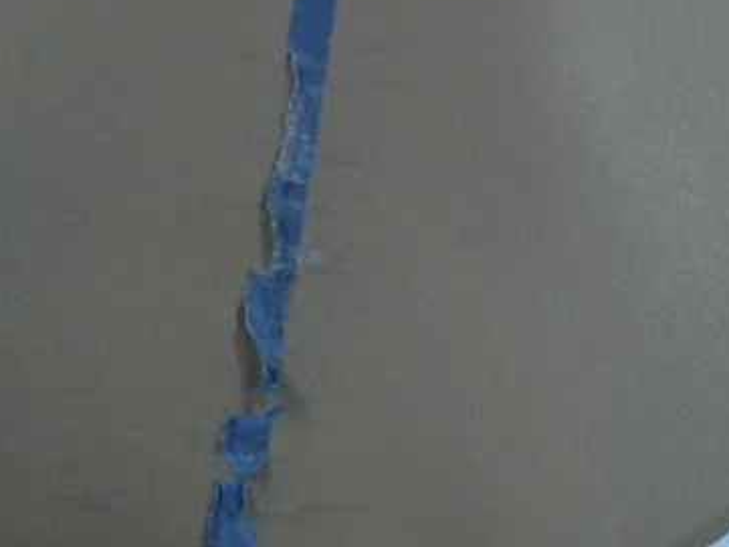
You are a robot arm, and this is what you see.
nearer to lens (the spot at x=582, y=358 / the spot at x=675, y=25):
The spot at x=582, y=358
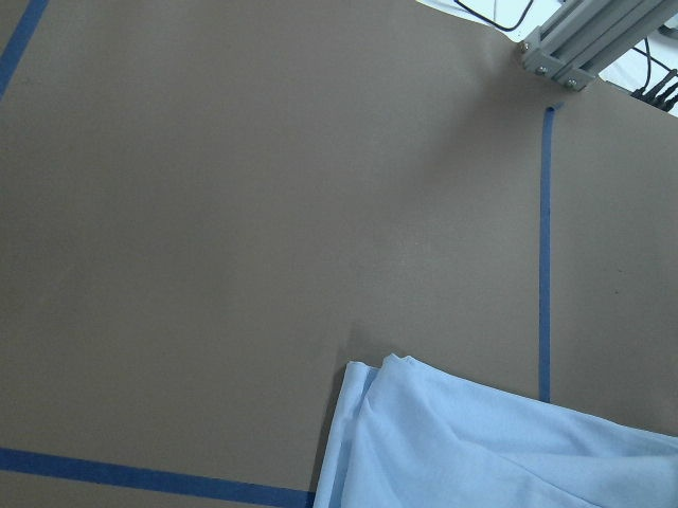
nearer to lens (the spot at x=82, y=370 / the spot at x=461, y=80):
The spot at x=82, y=370
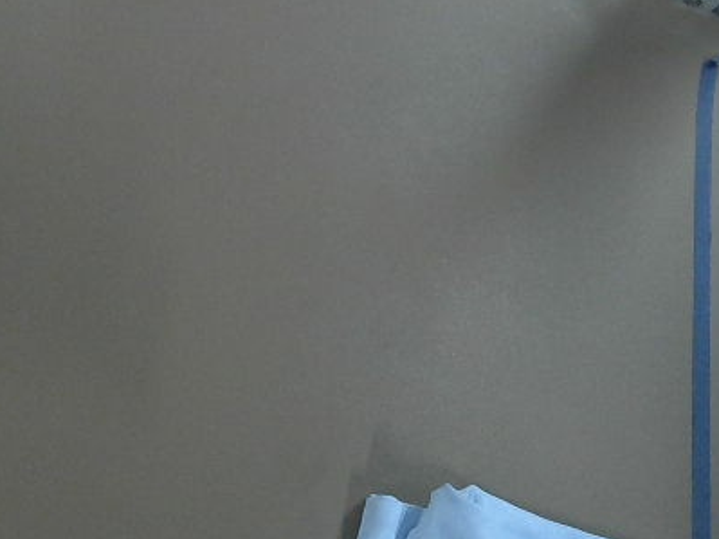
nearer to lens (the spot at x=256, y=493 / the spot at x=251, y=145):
The spot at x=256, y=493
